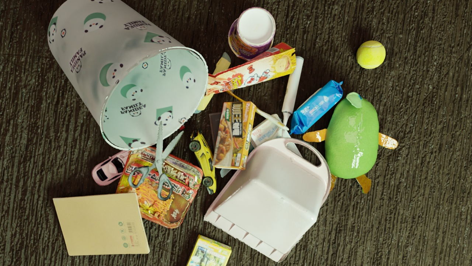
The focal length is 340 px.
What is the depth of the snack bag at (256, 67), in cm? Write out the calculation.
Edges: (207, 81), (295, 56)
Real span across the view ≈ 20.4 cm
Span in the image = √((295 - 207)² + (81 - 56)²) = 91 px
Depth = focal length × real span / span in the image = 340 × 20.4 / 91 = 76.2 cm
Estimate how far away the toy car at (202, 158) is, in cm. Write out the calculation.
Edges: (193, 132), (215, 192)
Real span across the view ≈ 14.9 cm
Span in the image = √((215 - 193)² + (192 - 132)²) = 64 px
Depth = focal length × real span / span in the image = 340 × 14.9 / 64 = 79.2 cm
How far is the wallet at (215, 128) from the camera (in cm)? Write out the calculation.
Edges: (210, 113), (249, 152)
Real span across the view ≈ 13.3 cm
Span in the image = √((249 - 210)² + (152 - 113)²) = 55 px
Depth = focal length × real span / span in the image = 340 × 13.3 / 55 = 82.2 cm
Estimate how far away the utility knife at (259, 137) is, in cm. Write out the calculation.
Edges: (220, 175), (282, 129)
Real span across the view ≈ 18.2 cm
Span in the image = √((282 - 220)² + (175 - 129)²) = 77 px
Depth = focal length × real span / span in the image = 340 × 18.2 / 77 = 80.4 cm
